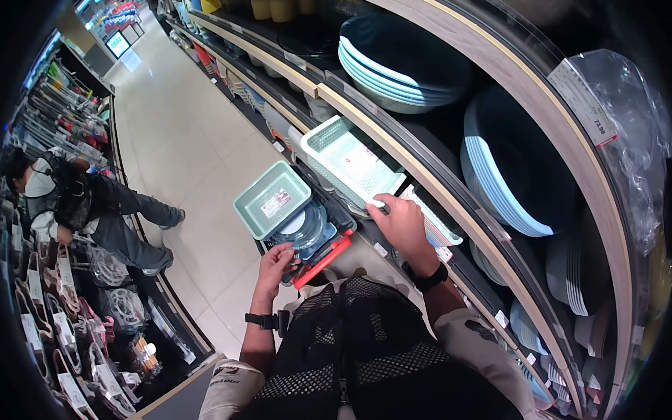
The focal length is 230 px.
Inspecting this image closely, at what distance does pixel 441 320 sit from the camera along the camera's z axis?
0.336 m

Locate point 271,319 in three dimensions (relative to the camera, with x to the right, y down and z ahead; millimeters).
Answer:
(-154, 262, 476)

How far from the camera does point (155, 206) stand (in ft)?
3.963

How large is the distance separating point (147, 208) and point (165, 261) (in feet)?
1.451

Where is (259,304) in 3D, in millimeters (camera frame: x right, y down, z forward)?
(-178, 220, 467)

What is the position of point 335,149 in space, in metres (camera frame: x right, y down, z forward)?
(-0.003, -0.161, 0.586)

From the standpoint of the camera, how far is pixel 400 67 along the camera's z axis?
0.427 m

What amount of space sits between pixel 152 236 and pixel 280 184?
1456 mm

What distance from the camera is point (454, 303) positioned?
1.211ft

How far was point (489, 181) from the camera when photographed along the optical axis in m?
0.280

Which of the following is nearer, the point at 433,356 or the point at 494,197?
the point at 433,356

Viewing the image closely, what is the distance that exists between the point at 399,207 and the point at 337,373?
291 millimetres

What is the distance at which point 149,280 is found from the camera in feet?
3.952

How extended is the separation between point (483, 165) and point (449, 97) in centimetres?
16.0

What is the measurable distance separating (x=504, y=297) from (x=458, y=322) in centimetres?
62.7

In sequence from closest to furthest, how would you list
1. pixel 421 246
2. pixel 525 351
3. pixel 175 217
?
pixel 421 246, pixel 525 351, pixel 175 217

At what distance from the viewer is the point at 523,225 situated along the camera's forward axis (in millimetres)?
266

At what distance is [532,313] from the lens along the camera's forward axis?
363mm

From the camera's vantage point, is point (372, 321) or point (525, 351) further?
point (525, 351)

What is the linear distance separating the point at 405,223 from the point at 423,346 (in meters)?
0.214

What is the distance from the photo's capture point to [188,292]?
140.5cm

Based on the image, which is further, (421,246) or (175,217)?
(175,217)

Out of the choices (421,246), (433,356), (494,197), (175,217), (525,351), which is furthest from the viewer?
(175,217)
